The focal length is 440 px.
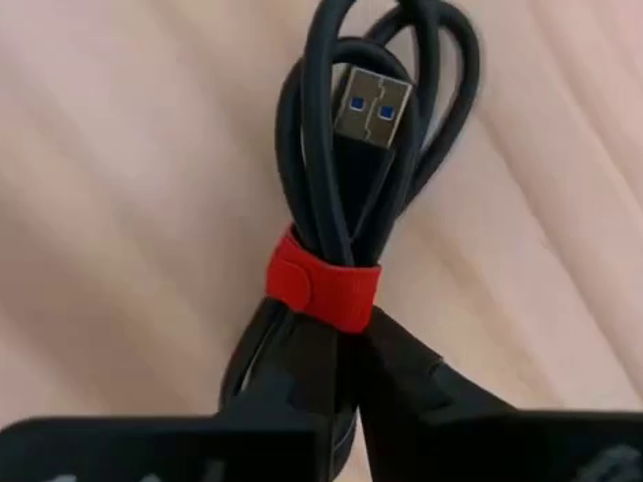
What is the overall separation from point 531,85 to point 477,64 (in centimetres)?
2.1

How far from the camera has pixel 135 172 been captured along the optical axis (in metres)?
0.125

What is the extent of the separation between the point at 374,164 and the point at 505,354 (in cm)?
8.7

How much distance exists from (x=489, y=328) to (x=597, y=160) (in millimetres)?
62

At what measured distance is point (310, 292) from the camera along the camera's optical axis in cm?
9.5

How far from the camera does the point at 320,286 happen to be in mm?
94

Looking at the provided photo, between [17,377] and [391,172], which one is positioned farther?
[17,377]

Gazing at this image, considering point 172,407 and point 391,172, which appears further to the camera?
point 172,407

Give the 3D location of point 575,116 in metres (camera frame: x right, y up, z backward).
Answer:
(0.077, 0.038, -0.136)

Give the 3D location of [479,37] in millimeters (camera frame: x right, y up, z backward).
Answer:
(45, 58, -128)

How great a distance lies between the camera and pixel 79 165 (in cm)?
12.3

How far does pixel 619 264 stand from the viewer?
146mm

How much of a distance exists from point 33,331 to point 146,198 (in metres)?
0.054

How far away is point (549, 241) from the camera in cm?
14.2

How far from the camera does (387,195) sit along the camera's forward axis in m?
0.101

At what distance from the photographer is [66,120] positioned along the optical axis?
0.121m

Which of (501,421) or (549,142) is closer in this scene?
(501,421)

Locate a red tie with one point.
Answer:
[318, 286]
